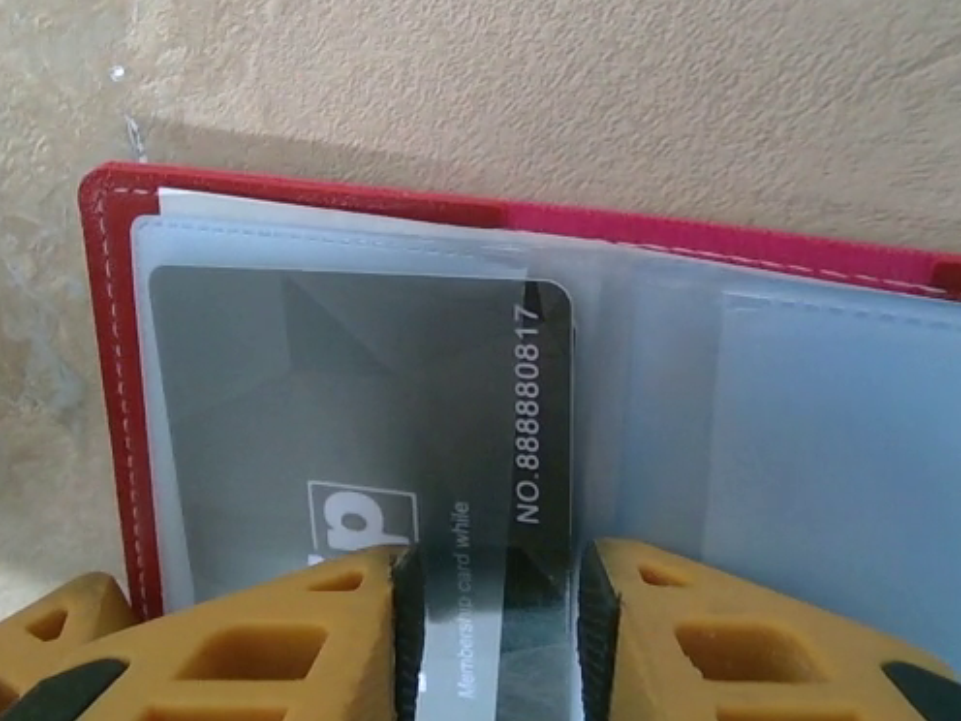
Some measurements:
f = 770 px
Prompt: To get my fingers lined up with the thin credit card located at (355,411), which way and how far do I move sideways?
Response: left by 1.9 cm

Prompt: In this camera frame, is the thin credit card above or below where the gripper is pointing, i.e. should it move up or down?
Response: up

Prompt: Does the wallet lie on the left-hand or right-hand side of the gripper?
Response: right

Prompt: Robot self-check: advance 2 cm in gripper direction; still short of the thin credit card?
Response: no

